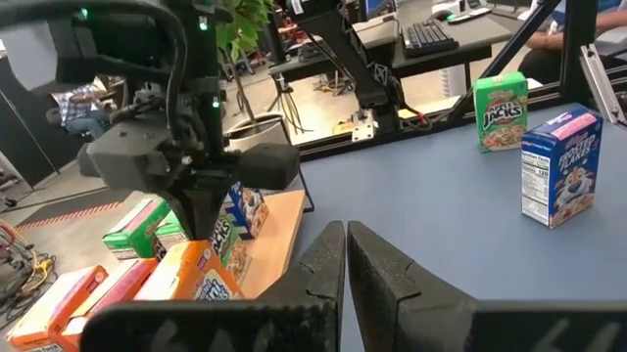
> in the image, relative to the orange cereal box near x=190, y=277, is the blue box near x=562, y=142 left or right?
right
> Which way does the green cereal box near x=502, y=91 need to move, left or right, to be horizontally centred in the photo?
left
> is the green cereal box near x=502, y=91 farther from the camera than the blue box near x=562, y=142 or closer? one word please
farther
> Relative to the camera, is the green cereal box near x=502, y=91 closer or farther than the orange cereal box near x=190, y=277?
farther
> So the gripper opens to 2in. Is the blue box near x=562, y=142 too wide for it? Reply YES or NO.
YES
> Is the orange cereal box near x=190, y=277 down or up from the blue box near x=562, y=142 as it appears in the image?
down
